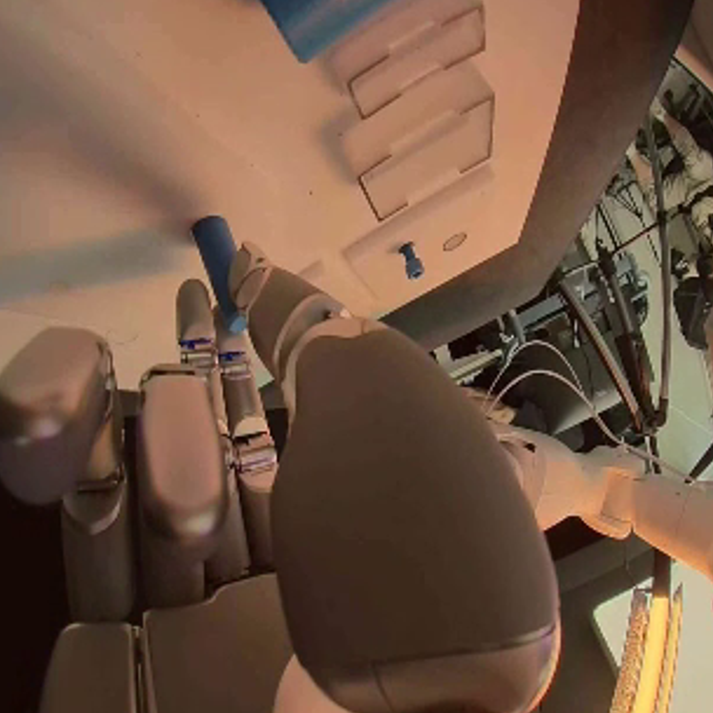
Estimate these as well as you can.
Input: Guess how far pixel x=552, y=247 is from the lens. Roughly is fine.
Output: I'd say 16 in.
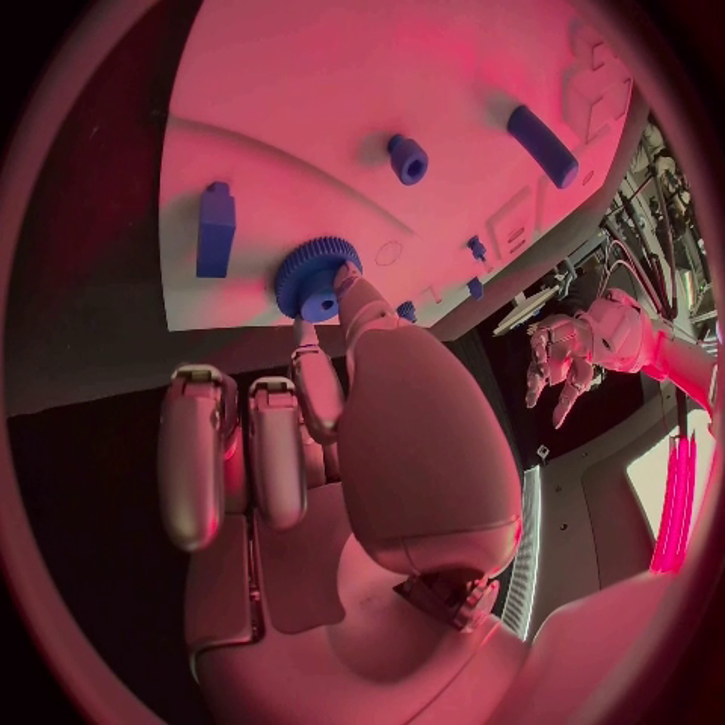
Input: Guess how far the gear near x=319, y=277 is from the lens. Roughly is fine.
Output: I'd say 4 in.
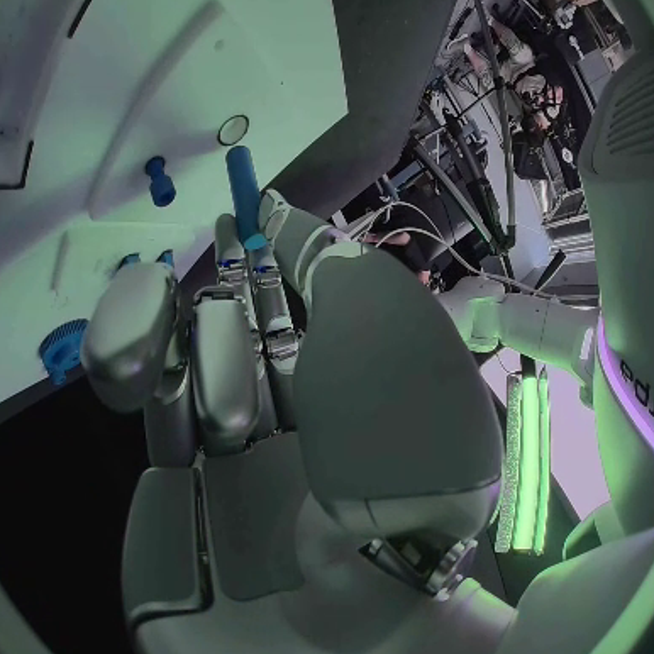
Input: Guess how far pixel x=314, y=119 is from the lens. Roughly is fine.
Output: I'd say 7 in.
